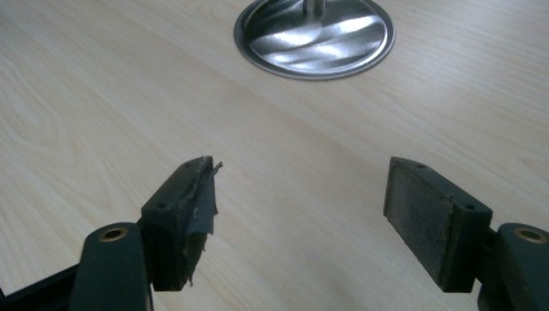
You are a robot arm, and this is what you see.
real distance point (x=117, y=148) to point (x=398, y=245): 193 millimeters.
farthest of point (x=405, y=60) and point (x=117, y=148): Point (x=405, y=60).
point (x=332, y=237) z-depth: 159 millimeters.
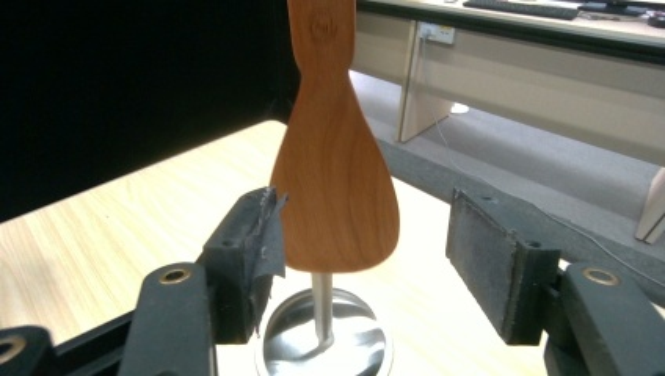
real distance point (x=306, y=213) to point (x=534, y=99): 1654 millimeters.
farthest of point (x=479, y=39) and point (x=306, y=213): Point (x=479, y=39).
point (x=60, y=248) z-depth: 462 millimeters.
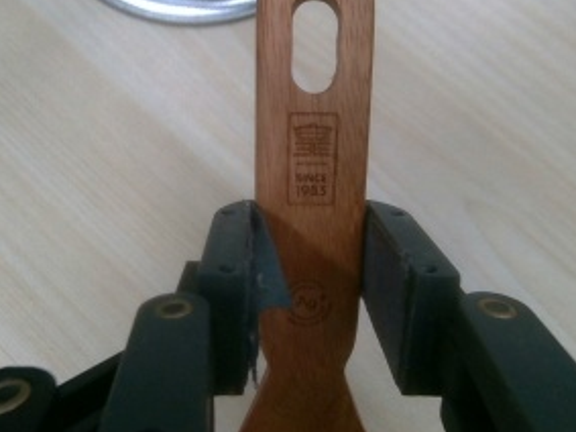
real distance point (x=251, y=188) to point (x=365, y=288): 99 millimeters.
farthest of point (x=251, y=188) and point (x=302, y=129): Point (x=251, y=188).
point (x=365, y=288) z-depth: 98 millimeters.
